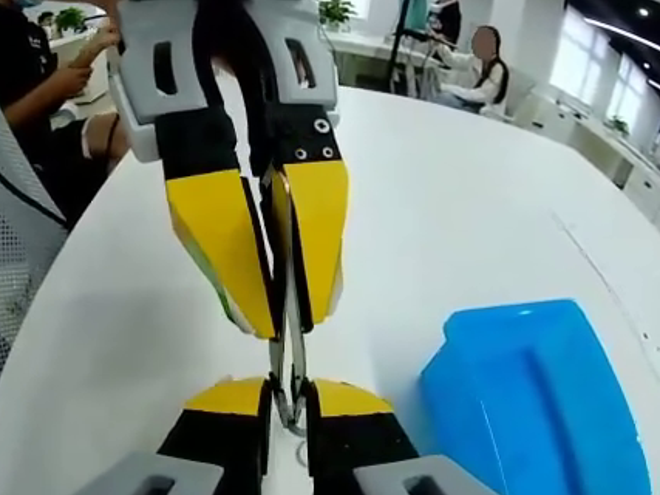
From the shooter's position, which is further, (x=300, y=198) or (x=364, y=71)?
(x=364, y=71)

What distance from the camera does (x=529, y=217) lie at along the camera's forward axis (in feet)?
1.229

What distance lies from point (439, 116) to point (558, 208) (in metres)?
0.335

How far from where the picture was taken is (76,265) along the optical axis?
18.3cm

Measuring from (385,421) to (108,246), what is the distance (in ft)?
0.738

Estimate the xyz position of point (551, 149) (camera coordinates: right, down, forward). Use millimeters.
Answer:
(633, -263, 739)

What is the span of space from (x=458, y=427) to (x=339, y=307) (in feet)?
0.359

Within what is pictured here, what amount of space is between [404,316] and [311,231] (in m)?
0.147

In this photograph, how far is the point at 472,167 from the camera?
45.2 cm

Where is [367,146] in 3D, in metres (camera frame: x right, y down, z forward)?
(0.052, -0.136, 0.427)

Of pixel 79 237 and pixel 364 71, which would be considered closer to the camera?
pixel 79 237

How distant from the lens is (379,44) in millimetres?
2000

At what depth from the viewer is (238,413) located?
79 millimetres

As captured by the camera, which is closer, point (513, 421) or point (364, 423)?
point (364, 423)

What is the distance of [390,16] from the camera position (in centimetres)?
337.8

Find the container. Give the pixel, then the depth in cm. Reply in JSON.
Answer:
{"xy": [490, 396], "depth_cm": 17.5}

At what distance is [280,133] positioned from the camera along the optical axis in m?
0.094

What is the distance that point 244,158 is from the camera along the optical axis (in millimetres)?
341
